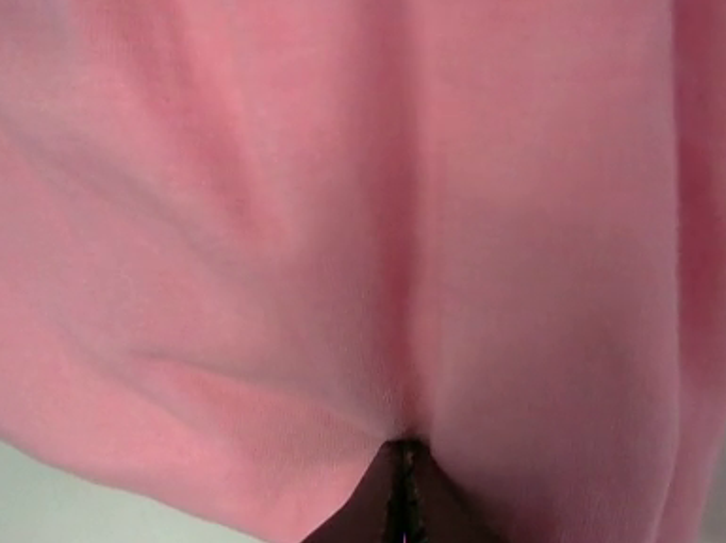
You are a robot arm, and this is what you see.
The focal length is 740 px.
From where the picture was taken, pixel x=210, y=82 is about 124 mm away.
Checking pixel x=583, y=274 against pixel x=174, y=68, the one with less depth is pixel x=583, y=274.
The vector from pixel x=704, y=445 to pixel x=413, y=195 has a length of 60 mm.
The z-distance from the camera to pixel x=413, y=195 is 115 mm.
